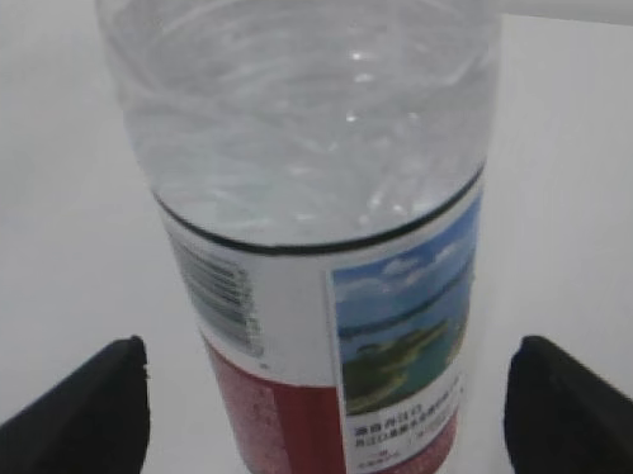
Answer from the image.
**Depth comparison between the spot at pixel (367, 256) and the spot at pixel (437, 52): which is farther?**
The spot at pixel (437, 52).

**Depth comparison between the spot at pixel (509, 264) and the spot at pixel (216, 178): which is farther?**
The spot at pixel (216, 178).

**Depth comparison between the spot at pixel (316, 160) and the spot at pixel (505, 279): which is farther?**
The spot at pixel (316, 160).

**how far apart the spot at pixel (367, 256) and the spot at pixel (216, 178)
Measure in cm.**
22 centimetres.

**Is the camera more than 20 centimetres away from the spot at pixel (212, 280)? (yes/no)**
No.

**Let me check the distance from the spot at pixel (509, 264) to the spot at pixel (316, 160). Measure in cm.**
11 centimetres.

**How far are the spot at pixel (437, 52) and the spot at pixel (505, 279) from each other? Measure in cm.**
20 centimetres.

